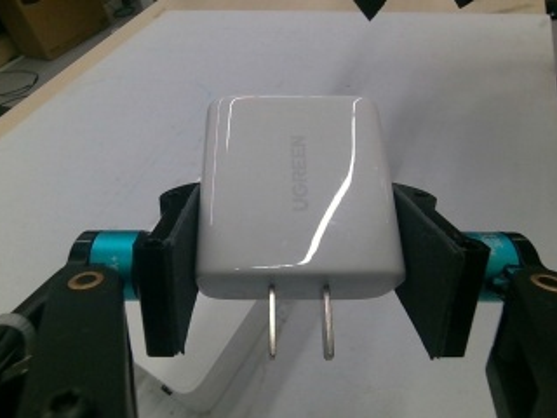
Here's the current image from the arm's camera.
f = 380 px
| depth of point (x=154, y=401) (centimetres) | 19.2 |
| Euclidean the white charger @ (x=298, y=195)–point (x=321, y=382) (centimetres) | 14.2 |
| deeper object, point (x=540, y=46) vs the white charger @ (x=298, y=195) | point (x=540, y=46) |
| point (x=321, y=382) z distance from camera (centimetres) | 19.0 |
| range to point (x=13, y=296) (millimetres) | 246 |
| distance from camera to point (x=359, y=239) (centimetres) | 7.8 |
